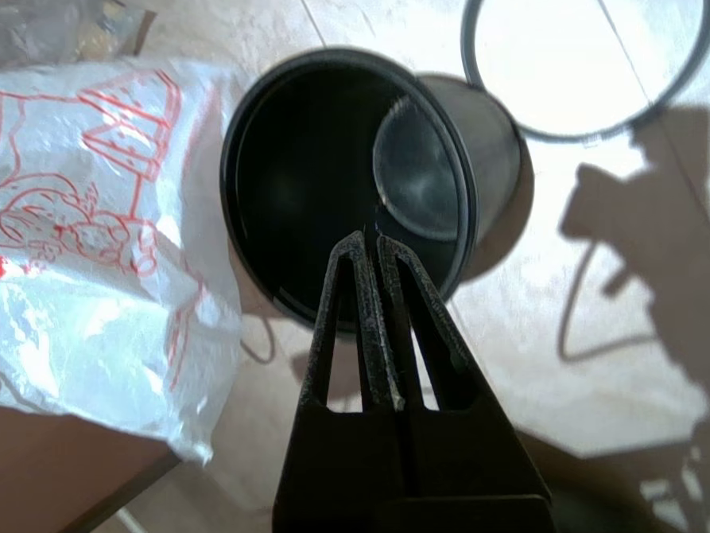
Give me the depth of the point at (550, 138). [m] Answer in JSON. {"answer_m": 0.614}
Does the full trash bag at (54, 24) fall at a range of less than 0.5 m from the camera? Answer in JSON. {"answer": false}
farther from camera: the point at (48, 426) or the bin at (300, 184)? Answer in JSON. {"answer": "point at (48, 426)"}
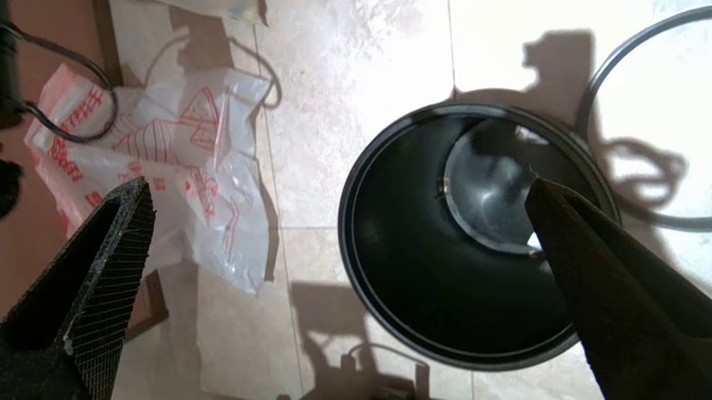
Give me the depth of the bin at (426, 256). [m] Answer in JSON. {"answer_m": 0.648}
Does the point at (597, 80) fall at a range of less than 0.52 m from the camera? Answer in JSON. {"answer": false}
farther from camera: the point at (81, 193) or the point at (205, 373)? Answer in JSON. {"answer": "point at (205, 373)"}
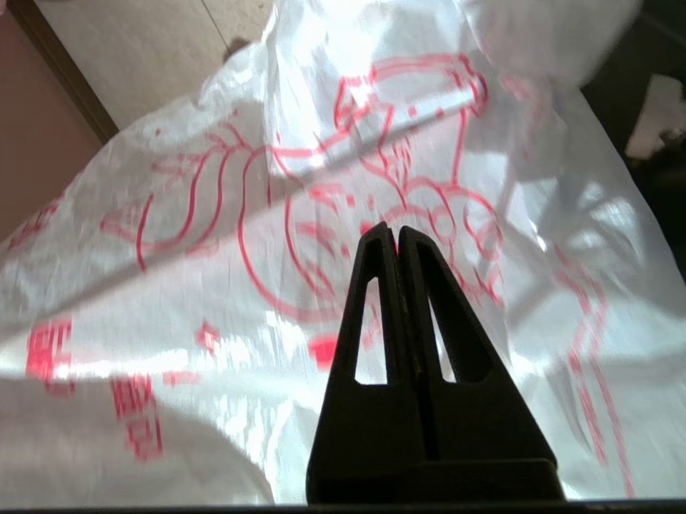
Give me the depth of the point at (17, 119). [m] Answer in JSON. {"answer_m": 0.678}
Does the point at (8, 41) fall at a range of less than 1 m from the camera? Answer in JSON. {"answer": true}
